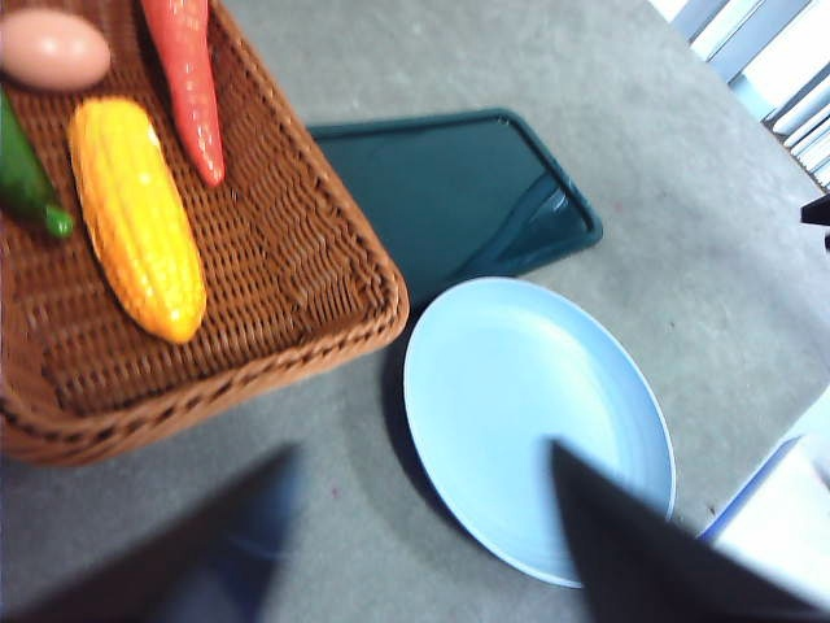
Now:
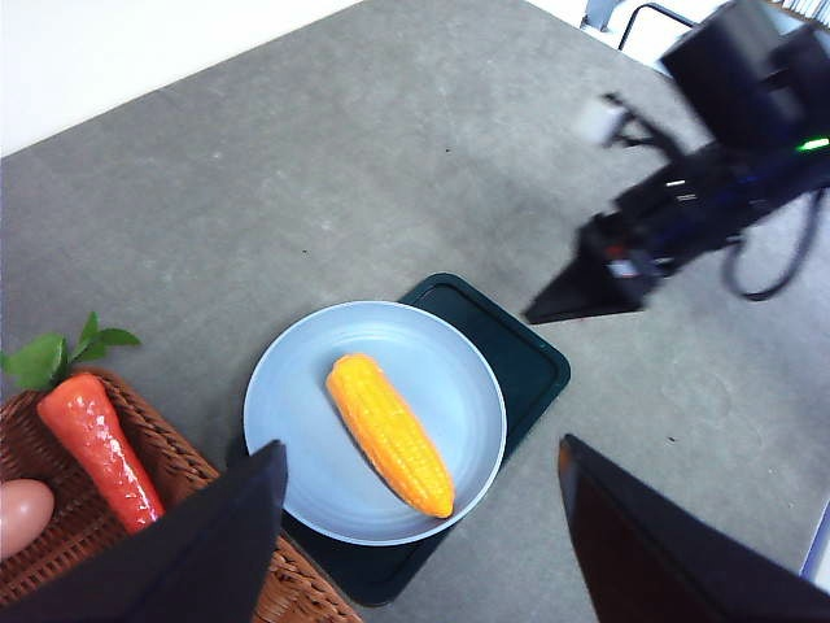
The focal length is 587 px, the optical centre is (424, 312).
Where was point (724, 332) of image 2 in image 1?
[733, 276]
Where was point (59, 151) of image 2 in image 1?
out of view
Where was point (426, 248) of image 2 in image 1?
[500, 92]
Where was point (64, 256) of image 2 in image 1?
out of view
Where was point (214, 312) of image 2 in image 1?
[295, 36]
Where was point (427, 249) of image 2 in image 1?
[501, 94]
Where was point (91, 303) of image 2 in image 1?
out of view
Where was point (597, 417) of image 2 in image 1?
[615, 281]
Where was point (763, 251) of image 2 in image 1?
[776, 238]
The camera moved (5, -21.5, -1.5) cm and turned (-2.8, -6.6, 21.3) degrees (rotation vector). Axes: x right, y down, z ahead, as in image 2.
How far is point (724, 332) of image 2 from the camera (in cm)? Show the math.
Match in image 1: (733, 276)
Lens distortion: small
Without the rotation = (733, 276) rotated by (2.8, 6.6, -21.3) degrees = (784, 112)
Disparity in y = 112 - 332 = -220 px
Pixels from centre = 112 - 312 = -200 px
Depth = (focal length * move down - pixels from centre * move ahead) / disparity = (587 * (-21.5) - (-200) * (-1.5)) / (-220) = (-12620.5 - 300) / (-220) = -12920.5 / (-220) = 58.7 cm
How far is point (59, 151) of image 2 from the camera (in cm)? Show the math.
Match in image 1: out of view, so can't triangulate
Estimated depth: about 61.5 cm
